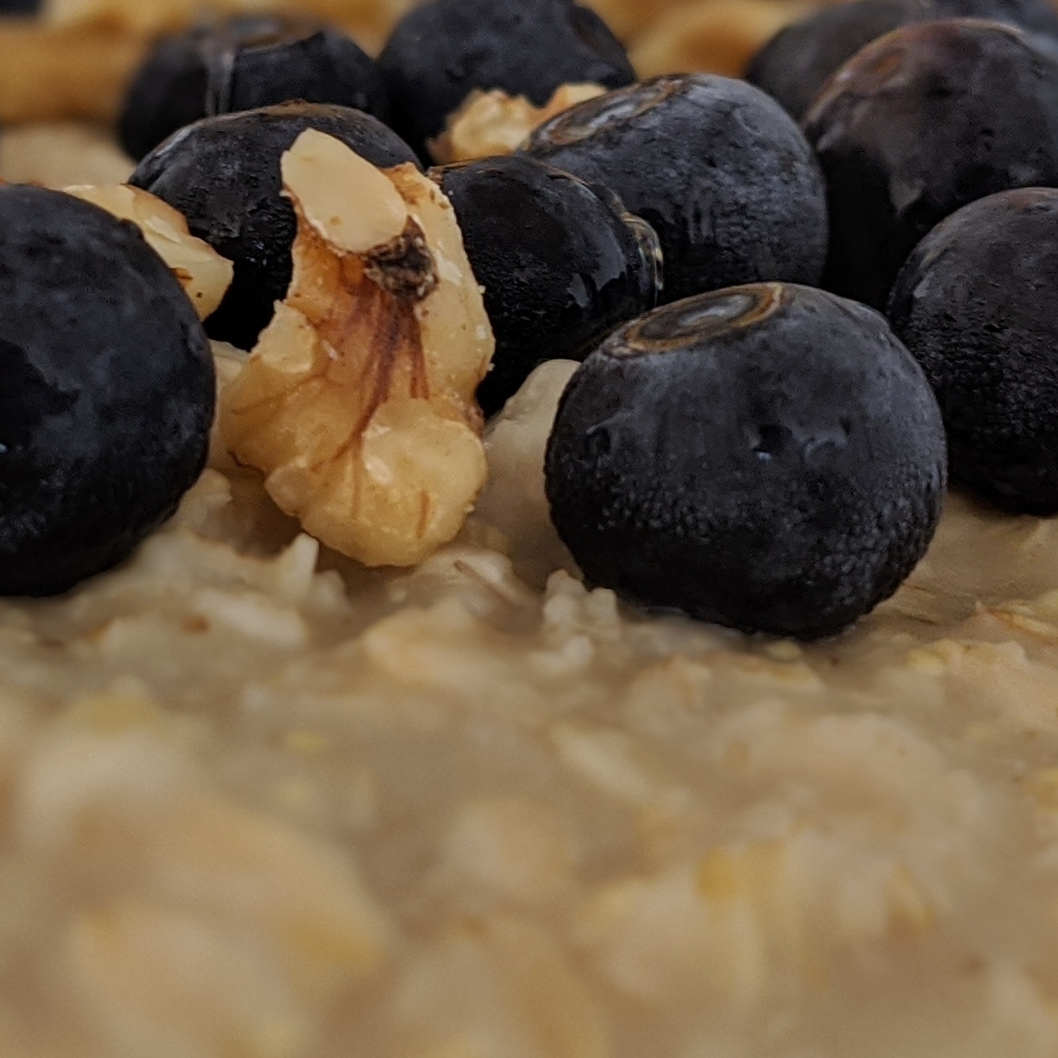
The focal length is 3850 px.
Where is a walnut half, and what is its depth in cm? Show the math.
Location: (368, 363)
Edges: (356, 153), (371, 564)
Apparent span = sqrt((371 - 356)^2 + (564 - 153)^2) = 411 px
Actual span: about 1.7 cm
Distance from the camera = focal length * actual span / apparent span = 3850 * 1.7 / 411 = 15.9 cm
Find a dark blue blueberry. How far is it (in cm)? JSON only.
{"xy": [3, 393], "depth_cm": 15.0}
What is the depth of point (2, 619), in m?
0.154
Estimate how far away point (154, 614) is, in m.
0.153
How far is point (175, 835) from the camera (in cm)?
14.2
